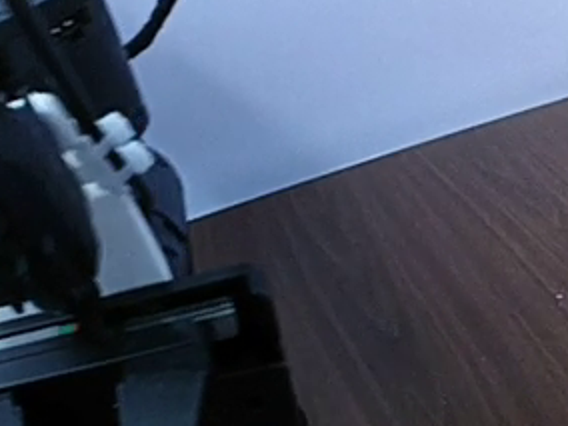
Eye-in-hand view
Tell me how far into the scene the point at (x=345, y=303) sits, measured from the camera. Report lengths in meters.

0.568 m

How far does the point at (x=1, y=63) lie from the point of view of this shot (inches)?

7.7 in

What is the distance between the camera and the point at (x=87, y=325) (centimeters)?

16.2 cm

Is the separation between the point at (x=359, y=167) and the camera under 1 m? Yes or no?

Yes

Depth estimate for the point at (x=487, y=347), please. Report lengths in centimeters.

49.3 cm

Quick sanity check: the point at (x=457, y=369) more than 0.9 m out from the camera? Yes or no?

No

